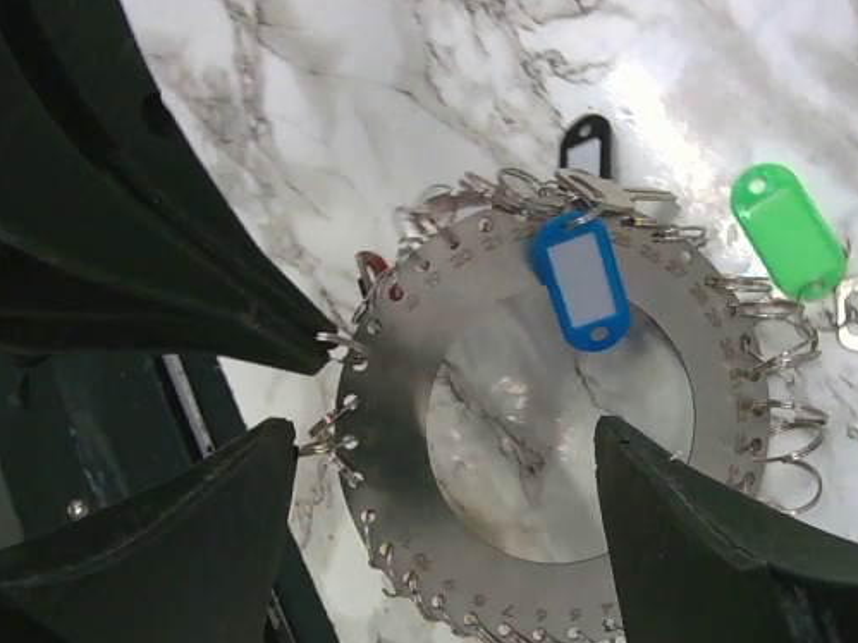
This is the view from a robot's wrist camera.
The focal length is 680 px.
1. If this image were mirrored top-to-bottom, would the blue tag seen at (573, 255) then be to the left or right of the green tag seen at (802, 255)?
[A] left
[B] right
A
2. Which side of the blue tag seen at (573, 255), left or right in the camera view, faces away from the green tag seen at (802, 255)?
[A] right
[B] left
B
